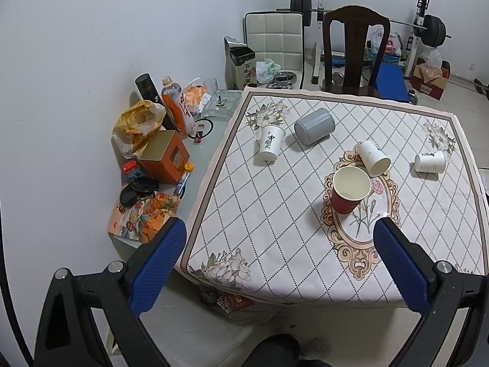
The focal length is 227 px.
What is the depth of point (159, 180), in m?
0.64
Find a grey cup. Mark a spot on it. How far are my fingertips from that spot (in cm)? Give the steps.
Where the fingertips would meet: at (278, 210), depth ~ 13.1 cm
Grey cup: at (314, 126), depth ~ 65.7 cm
Forward = object depth - fingertip depth = 65.7 - 13.1 = 52.6 cm
Right of the fingertips ~ 10.6 cm
Down from the fingertips ~ -10.9 cm
Straight-line distance = sqrt(forward**2 + right**2 + down**2) = sqrt(52.6**2 + 10.6**2 + (-10.9)**2) = 54.8 cm
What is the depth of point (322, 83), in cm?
212.9
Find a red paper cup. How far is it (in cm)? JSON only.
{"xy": [349, 190], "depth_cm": 48.3}
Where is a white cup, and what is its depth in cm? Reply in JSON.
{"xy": [374, 157], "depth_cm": 58.1}
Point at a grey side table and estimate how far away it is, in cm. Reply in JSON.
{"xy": [207, 155], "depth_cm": 71.2}
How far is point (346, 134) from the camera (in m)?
0.72
